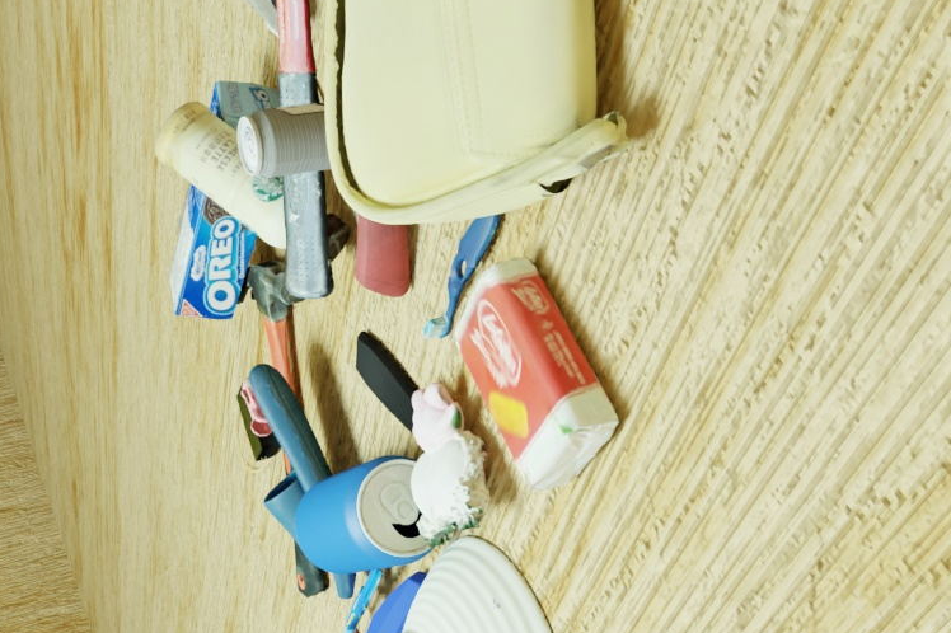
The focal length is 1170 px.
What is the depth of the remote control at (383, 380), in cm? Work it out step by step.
Edge pixels: (361, 332), (410, 430)
Physical size across the view ~ 8.2 cm
Size in the image = sqrt((410 - 361)**2 + (430 - 332)**2) = 110 px
Distance = focal length * physical size / size in the image = 1170 * 8.2 / 110 = 87.2 cm
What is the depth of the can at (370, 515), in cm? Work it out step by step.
Edge pixels: (293, 534), (417, 509)
Physical size across the view ~ 9.6 cm
Size in the image = sqrt((417 - 293)**2 + (534 - 509)**2) = 126 px
Distance = focal length * physical size / size in the image = 1170 * 9.6 / 126 = 89.1 cm
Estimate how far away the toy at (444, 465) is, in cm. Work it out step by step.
Edge pixels: (438, 383), (455, 538)
Physical size across the view ~ 10.5 cm
Size in the image = sqrt((455 - 438)**2 + (538 - 383)**2) = 156 px
Distance = focal length * physical size / size in the image = 1170 * 10.5 / 156 = 78.8 cm
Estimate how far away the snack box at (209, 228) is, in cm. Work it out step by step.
Edge pixels: (250, 82), (200, 317)
Physical size across the view ~ 21.1 cm
Size in the image = sqrt((250 - 200)**2 + (317 - 82)**2) = 240 px
Distance = focal length * physical size / size in the image = 1170 * 21.1 / 240 = 102.9 cm
